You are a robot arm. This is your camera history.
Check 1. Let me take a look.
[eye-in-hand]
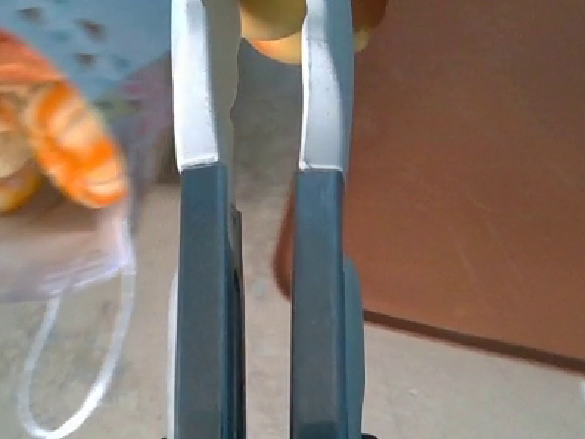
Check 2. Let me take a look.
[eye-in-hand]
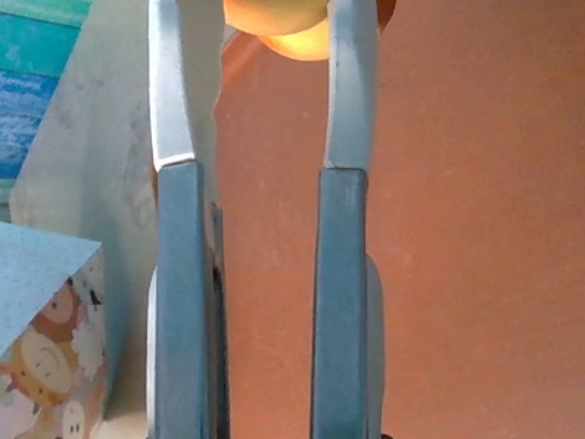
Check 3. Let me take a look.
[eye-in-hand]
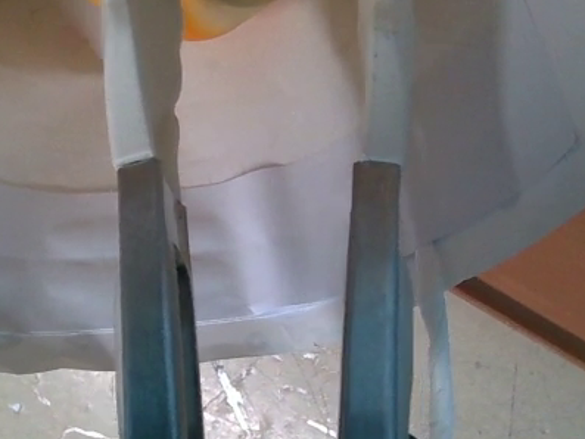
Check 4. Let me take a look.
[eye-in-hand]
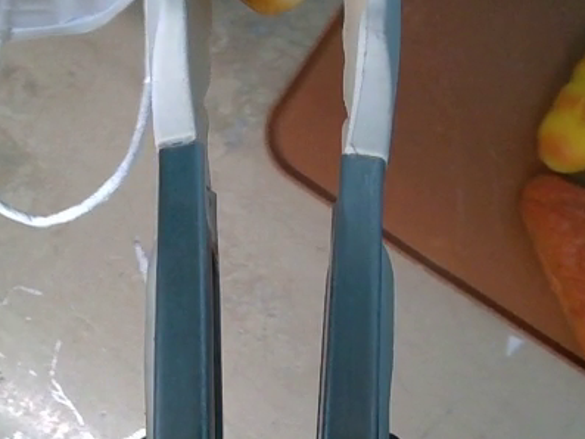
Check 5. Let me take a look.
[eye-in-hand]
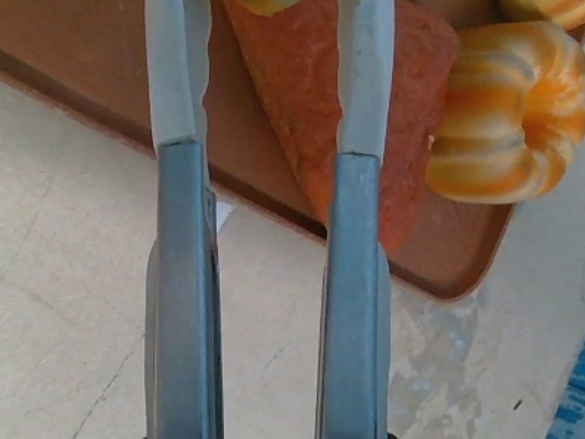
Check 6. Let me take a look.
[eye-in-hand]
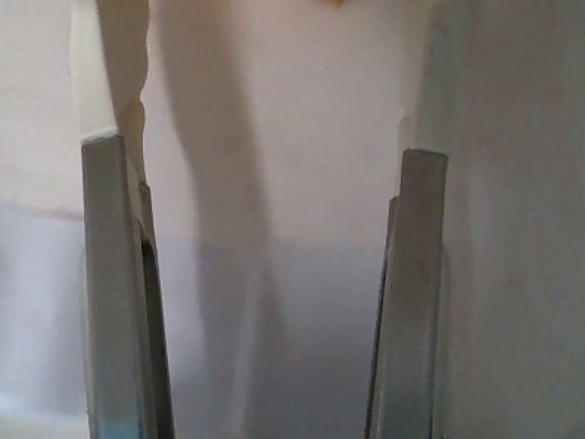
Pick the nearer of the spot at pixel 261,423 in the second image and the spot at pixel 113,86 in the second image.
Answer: spot at pixel 261,423 in the second image
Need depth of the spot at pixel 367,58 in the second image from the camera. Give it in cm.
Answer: 9.5
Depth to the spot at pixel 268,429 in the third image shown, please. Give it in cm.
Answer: 26.9
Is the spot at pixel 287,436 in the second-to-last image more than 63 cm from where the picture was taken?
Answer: No
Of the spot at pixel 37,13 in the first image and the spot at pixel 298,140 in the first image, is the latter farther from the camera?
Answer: Yes
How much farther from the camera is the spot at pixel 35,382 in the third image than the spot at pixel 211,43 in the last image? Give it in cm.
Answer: 6.0
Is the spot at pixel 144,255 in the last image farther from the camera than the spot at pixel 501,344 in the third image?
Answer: No
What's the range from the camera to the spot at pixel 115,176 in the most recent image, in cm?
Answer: 8.7
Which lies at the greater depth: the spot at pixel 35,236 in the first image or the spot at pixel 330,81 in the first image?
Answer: spot at pixel 35,236 in the first image
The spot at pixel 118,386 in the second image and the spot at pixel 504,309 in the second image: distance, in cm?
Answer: 42.6
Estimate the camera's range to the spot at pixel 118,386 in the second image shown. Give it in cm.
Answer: 53.2
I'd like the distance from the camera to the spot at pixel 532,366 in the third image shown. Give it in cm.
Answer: 26.0
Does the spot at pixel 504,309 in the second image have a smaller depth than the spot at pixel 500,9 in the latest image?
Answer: Yes
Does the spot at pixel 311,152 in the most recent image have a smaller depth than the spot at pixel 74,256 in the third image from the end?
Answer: Yes
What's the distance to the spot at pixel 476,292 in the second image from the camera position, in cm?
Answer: 21.4
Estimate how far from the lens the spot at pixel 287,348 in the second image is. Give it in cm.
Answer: 30.7
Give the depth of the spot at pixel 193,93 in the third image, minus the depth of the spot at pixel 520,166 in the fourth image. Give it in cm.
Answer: -13.5
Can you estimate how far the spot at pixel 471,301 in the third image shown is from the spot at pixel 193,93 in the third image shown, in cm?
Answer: 14.8
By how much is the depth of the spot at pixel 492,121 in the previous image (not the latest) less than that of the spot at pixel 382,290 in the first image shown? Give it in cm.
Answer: 12.0
